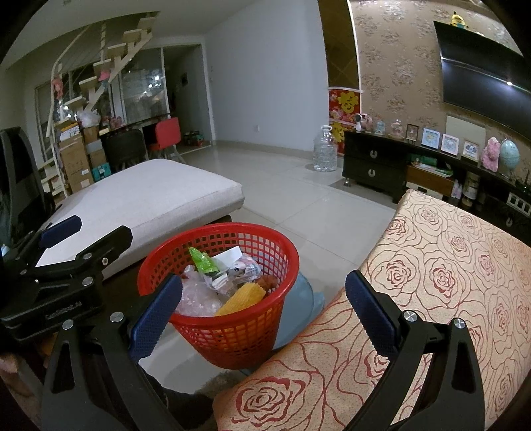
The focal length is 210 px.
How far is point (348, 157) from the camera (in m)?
1.389
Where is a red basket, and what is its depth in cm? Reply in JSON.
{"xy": [238, 340], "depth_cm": 20.3}
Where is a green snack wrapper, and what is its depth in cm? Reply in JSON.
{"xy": [205, 265], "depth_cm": 29.4}
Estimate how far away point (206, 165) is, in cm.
245.8
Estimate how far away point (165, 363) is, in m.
0.492
